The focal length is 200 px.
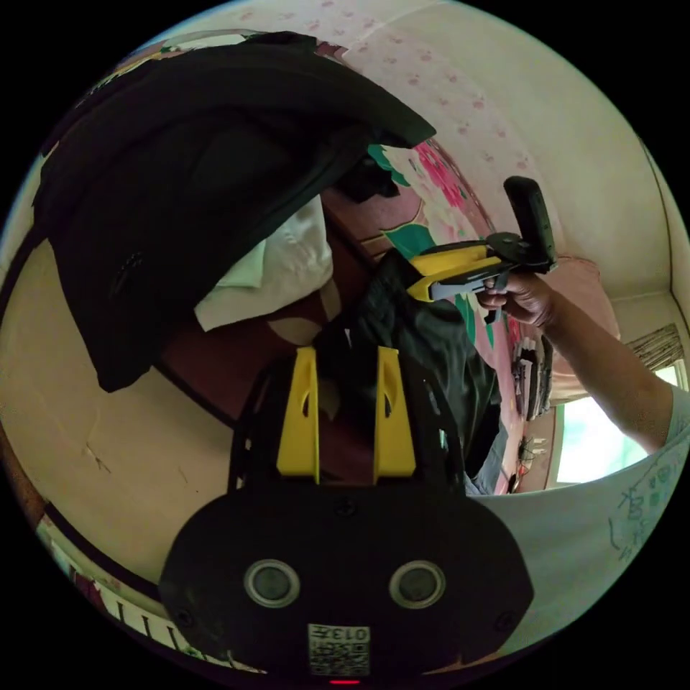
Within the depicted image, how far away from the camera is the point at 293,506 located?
45 millimetres
